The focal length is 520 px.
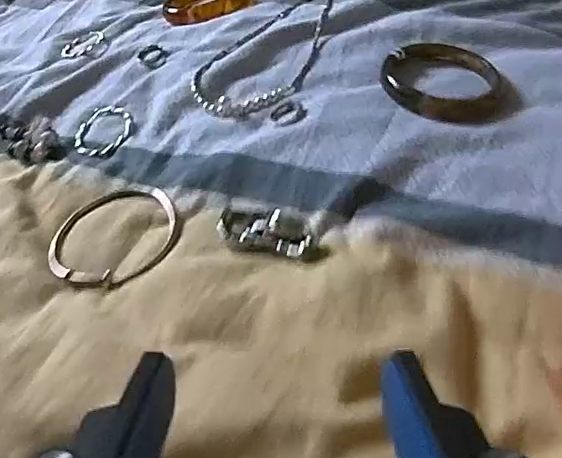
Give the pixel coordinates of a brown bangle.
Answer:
[443,81]

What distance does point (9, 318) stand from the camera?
8.40 inches

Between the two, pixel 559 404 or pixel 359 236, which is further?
pixel 359 236

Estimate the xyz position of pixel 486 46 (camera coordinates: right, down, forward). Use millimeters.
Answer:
(137, -122, 311)

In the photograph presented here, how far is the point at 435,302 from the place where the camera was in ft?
0.635

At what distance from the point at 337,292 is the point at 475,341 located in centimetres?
5.7

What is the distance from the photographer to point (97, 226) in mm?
257

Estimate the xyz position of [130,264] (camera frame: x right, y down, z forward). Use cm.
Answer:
(-7.1, 1.7, 23.6)

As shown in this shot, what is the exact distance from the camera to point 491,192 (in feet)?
0.758

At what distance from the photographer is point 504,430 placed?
15.8 cm

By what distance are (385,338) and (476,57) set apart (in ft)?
0.677

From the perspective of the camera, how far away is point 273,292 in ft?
0.671

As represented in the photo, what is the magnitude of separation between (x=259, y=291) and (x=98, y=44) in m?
0.298

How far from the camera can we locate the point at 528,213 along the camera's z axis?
219 mm

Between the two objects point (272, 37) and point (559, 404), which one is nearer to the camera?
point (559, 404)

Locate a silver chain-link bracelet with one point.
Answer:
(268,236)

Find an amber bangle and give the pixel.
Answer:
(207, 0)

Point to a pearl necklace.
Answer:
(257, 65)

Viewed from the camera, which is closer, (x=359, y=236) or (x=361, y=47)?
(x=359, y=236)

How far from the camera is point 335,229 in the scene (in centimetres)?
22.6

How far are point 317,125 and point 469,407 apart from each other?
0.553 feet

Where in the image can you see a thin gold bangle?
(111, 239)
